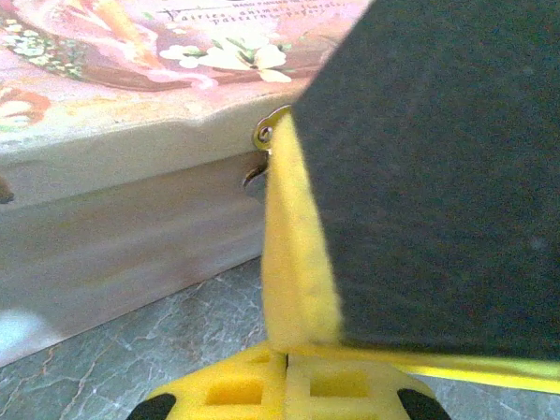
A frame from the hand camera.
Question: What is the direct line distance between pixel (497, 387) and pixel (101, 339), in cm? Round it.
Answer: roughly 15 centimetres

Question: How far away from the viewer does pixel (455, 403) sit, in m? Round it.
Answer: roughly 0.14 metres

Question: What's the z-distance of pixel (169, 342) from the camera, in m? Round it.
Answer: roughly 0.13 metres

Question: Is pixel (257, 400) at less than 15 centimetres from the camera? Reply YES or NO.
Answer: YES

